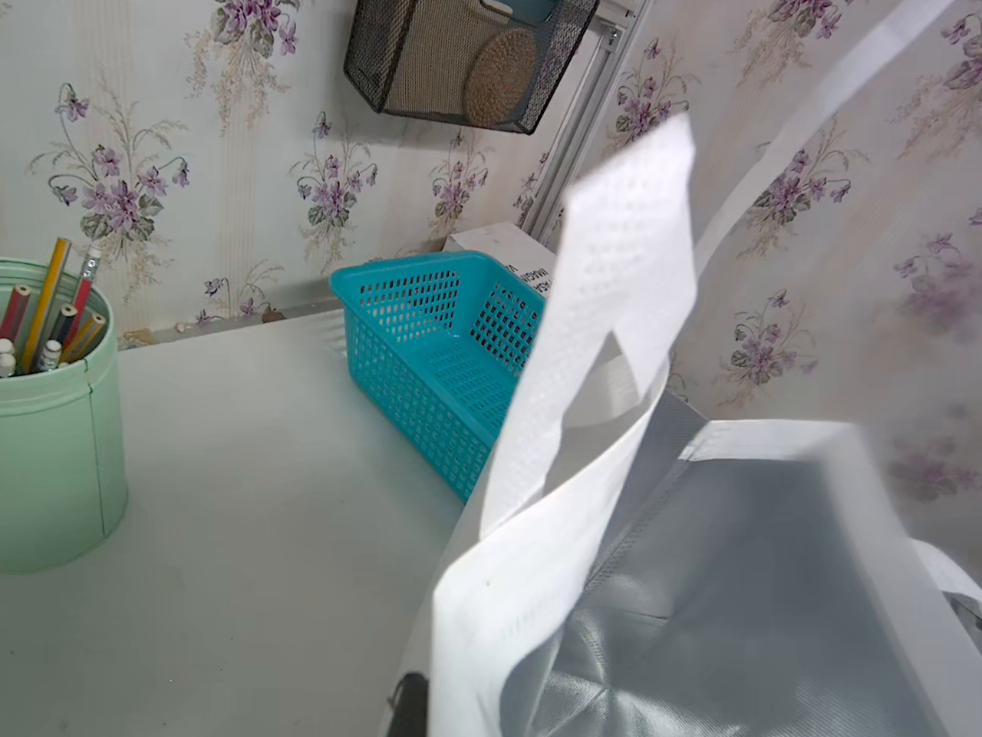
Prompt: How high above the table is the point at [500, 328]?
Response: 4.3cm

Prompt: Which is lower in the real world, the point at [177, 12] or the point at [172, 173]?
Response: the point at [172, 173]

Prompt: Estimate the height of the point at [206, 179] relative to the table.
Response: 13.0cm

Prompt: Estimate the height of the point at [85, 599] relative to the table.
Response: 0.0cm

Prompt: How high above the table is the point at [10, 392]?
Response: 14.9cm

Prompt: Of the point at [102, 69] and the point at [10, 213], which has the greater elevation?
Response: the point at [102, 69]

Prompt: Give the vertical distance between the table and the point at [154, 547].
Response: 0.0cm

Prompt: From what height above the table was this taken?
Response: 36.8cm

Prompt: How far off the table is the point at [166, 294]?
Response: 1.8cm

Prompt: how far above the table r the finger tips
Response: 27.3cm

